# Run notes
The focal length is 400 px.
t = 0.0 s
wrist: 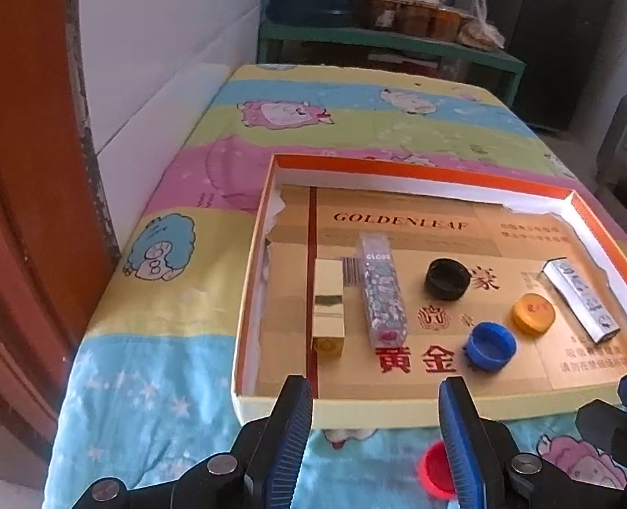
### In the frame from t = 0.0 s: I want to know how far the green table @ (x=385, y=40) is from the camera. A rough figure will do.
41 in

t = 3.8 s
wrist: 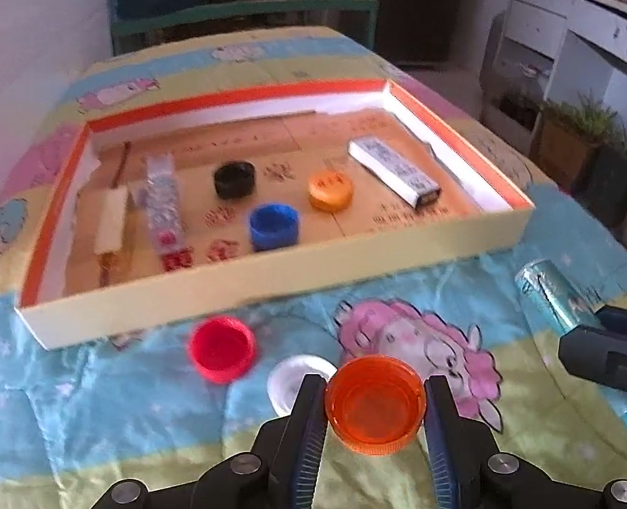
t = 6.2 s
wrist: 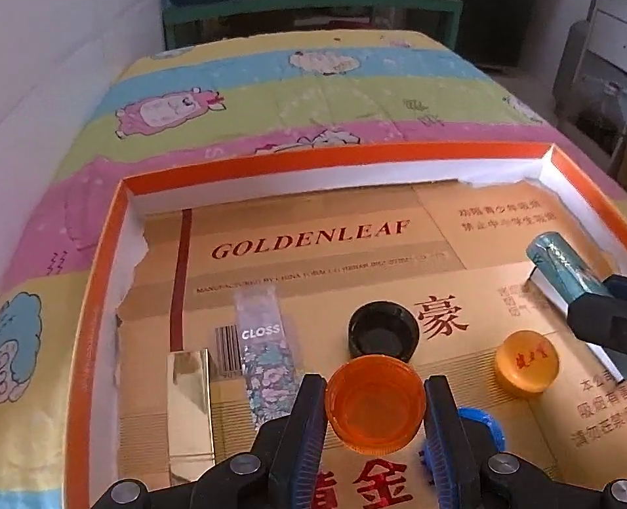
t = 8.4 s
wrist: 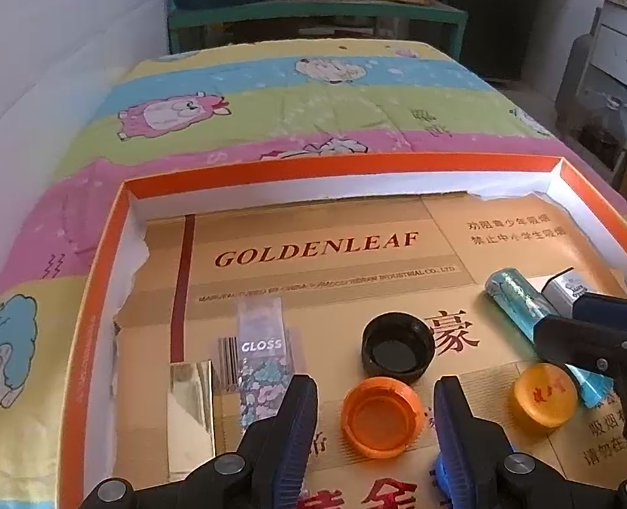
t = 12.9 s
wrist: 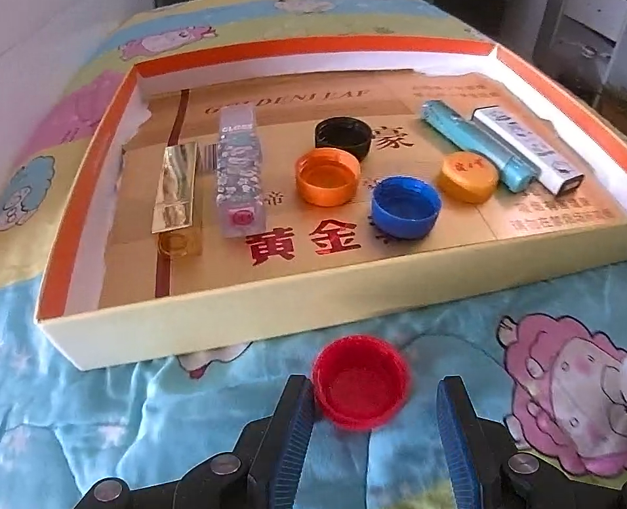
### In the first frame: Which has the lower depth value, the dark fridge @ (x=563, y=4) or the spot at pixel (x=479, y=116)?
the spot at pixel (x=479, y=116)

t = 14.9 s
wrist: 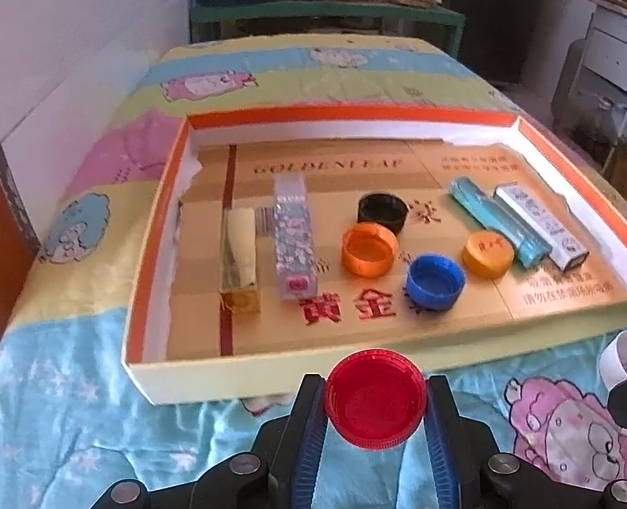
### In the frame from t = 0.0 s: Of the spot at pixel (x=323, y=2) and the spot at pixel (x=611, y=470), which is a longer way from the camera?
the spot at pixel (x=323, y=2)

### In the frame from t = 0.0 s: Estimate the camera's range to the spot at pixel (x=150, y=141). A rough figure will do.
13 in

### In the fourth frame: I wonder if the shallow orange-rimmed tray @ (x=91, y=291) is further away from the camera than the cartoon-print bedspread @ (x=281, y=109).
no

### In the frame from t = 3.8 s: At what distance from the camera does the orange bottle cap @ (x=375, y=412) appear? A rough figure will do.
5 in

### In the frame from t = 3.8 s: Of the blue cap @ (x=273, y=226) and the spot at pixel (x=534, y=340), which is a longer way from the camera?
the blue cap @ (x=273, y=226)

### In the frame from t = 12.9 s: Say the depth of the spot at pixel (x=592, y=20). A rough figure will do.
41 in

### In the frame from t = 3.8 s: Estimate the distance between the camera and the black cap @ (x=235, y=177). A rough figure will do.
11 in

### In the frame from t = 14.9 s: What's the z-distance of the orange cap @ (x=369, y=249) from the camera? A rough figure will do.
9 in

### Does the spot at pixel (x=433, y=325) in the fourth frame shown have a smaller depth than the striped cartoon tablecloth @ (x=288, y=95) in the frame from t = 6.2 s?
yes

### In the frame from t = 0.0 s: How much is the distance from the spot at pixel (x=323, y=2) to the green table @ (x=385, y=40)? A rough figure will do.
9 in

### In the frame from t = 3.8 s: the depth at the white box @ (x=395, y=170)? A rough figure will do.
11 in

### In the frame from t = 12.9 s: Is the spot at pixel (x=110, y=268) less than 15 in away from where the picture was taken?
yes

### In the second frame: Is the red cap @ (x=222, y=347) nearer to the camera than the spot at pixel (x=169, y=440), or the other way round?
the spot at pixel (x=169, y=440)

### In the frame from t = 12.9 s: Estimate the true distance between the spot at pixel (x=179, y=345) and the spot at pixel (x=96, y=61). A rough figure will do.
17 in

